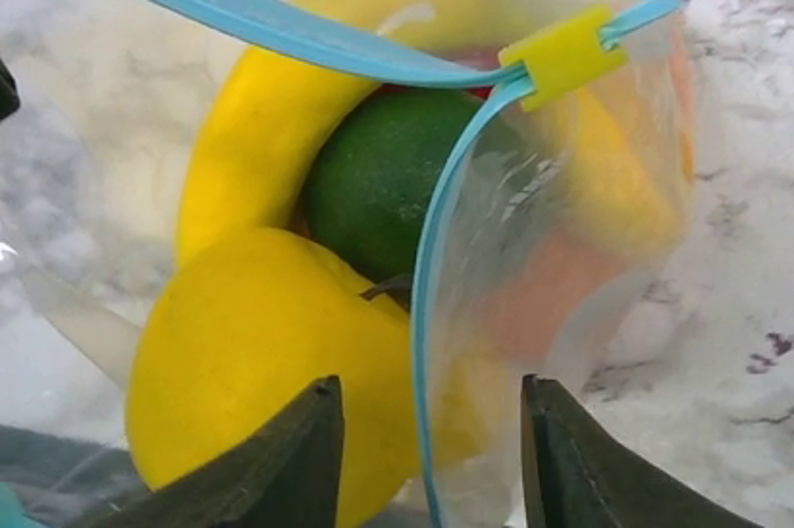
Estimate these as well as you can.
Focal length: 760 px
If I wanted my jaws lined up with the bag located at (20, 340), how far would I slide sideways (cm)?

Left: 26 centimeters.

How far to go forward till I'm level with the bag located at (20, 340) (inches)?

8 inches.

